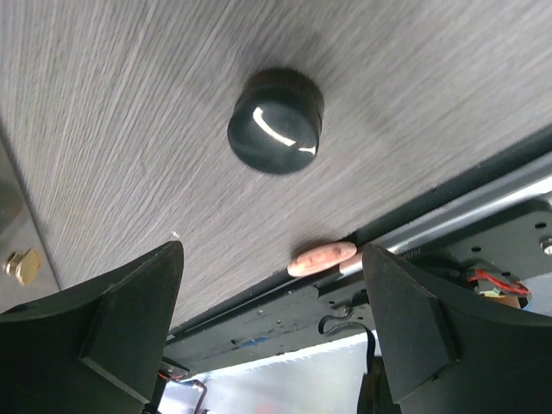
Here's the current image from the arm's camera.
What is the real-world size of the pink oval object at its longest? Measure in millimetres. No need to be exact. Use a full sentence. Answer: The longest visible dimension of the pink oval object is 58 millimeters.
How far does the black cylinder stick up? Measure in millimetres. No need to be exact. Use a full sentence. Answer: The black cylinder stands 33 millimeters high.
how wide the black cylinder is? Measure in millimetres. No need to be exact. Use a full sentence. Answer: In reality, the black cylinder is 41 millimeters wide.
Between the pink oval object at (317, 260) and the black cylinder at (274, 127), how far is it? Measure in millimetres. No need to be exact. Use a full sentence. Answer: Measured in 3D, the distance from the black cylinder at (274, 127) to the pink oval object at (317, 260) is 137 millimeters.
